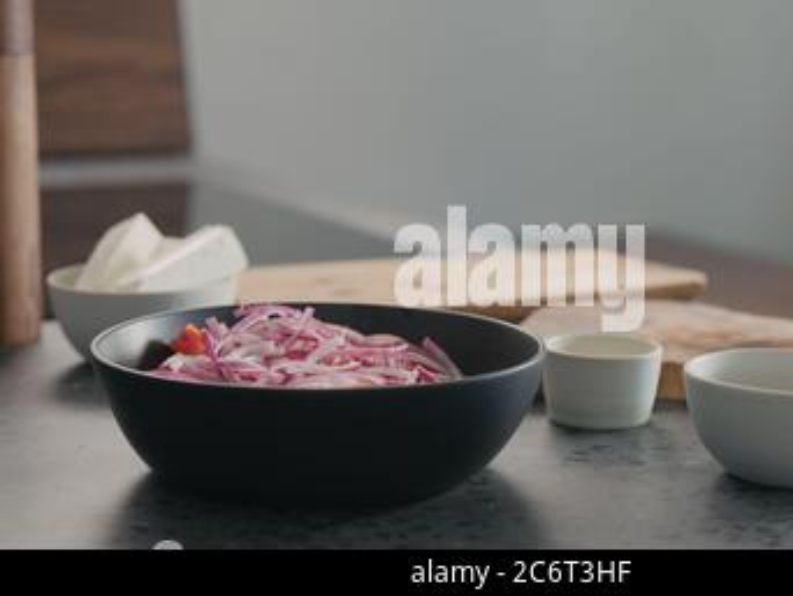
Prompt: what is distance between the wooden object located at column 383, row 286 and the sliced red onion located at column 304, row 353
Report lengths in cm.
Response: Going straight from the wooden object located at column 383, row 286 to the sliced red onion located at column 304, row 353 covers 50.8cm.

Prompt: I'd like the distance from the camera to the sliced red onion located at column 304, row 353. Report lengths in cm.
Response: The distance between the lens and the sliced red onion located at column 304, row 353 is 133.0cm.

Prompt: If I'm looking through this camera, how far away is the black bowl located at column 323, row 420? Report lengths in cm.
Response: The camera is separated from the black bowl located at column 323, row 420 by 124.5cm.

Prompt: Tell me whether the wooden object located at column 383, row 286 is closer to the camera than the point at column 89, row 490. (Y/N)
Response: N.

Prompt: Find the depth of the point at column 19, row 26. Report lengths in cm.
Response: From the viewpoint of this photo, the point at column 19, row 26 is 167.4cm away.

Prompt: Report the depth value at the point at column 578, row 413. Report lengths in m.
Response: Measured from the camera, the point at column 578, row 413 is 1.459m away.

